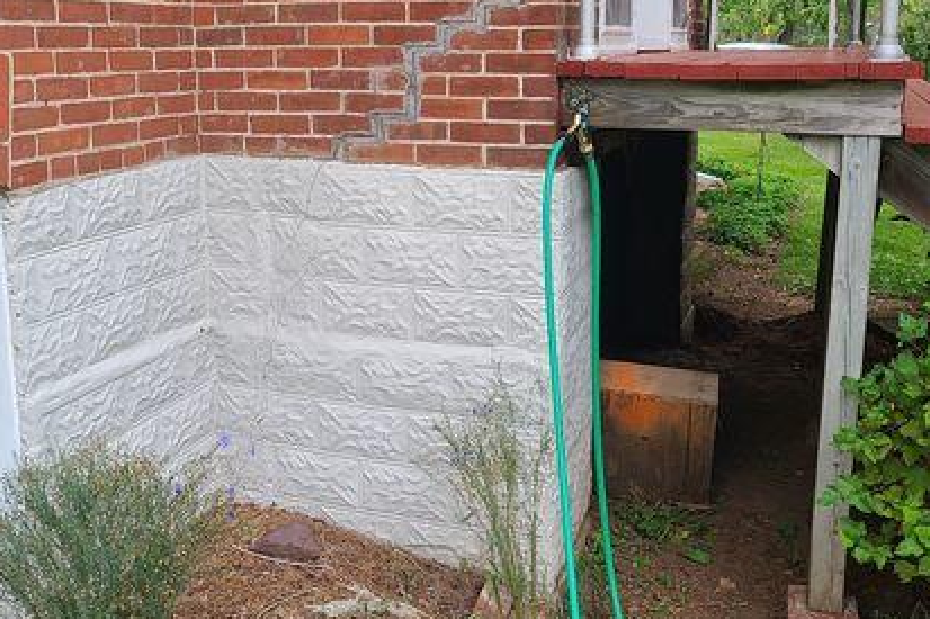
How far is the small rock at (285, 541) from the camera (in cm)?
340.1
